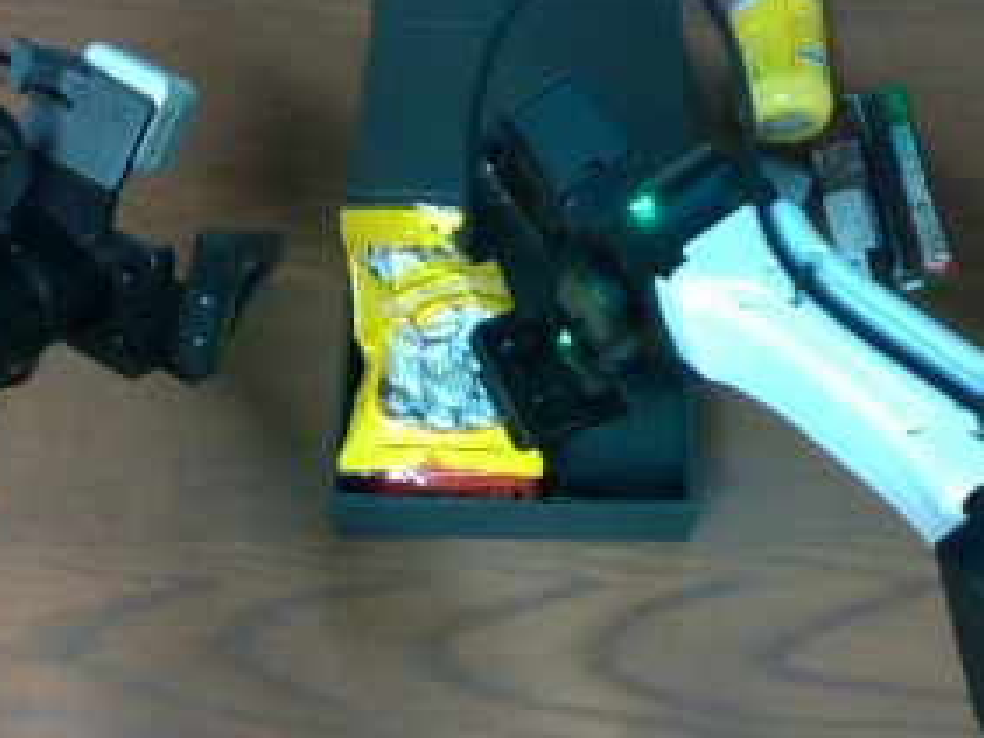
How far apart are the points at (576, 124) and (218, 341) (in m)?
0.181
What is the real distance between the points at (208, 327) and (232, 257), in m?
0.033
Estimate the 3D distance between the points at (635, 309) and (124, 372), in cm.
22.3
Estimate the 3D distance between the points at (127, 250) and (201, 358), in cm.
6.0
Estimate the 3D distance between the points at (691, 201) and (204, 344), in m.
0.219
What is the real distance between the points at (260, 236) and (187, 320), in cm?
5.7
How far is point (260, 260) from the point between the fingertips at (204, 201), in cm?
4.8
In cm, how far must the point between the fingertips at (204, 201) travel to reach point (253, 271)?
5.2
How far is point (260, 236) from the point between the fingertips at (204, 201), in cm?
5.7
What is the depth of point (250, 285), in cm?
72.9
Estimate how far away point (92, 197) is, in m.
0.674
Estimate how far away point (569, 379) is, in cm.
76.8
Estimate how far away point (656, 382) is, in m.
0.811
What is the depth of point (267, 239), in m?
0.723
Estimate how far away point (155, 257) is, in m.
0.653
